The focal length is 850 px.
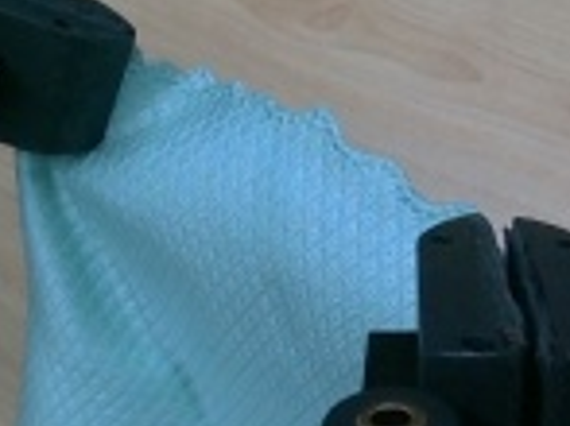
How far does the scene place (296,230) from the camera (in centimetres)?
11.9

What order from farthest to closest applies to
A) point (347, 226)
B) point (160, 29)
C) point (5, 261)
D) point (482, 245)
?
1. point (160, 29)
2. point (5, 261)
3. point (347, 226)
4. point (482, 245)

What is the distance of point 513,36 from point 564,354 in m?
0.195

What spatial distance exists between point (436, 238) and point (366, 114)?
0.152 m

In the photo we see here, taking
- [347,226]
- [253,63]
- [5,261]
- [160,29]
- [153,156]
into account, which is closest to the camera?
[347,226]

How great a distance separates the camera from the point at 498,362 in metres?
0.074

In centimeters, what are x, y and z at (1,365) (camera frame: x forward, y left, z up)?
(22.6, 7.0, -3.9)

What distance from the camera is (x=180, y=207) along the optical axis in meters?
0.131

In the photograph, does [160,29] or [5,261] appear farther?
[160,29]

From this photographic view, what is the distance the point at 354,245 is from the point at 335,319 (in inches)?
0.41

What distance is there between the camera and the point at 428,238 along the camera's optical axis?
0.098m

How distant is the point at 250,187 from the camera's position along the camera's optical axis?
0.126 metres

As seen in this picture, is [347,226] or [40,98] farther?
[40,98]

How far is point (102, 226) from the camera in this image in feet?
0.497

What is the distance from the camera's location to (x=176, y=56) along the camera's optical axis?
0.936ft

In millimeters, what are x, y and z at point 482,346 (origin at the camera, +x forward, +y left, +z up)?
(76, -18, -12)

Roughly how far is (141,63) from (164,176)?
0.024 m

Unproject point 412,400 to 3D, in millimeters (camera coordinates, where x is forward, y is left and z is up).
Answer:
(71, -11, -16)

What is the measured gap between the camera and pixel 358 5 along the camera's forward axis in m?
0.278

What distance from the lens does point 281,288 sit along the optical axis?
0.392 feet

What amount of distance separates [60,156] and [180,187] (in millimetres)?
28

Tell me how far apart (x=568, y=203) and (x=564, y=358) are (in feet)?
0.476

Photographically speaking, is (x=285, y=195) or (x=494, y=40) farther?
(x=494, y=40)
